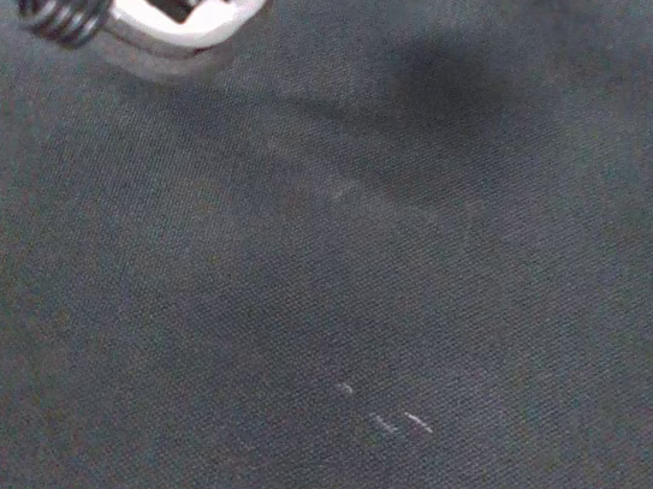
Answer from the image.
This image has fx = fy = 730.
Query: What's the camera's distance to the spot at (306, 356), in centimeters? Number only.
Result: 14.7
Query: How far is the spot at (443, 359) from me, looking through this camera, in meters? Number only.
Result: 0.147
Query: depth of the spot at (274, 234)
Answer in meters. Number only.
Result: 0.157
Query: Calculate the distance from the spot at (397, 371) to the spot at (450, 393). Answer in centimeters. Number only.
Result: 1.1
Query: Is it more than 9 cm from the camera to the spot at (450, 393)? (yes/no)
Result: Yes
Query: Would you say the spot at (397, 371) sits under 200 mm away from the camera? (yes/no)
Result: Yes
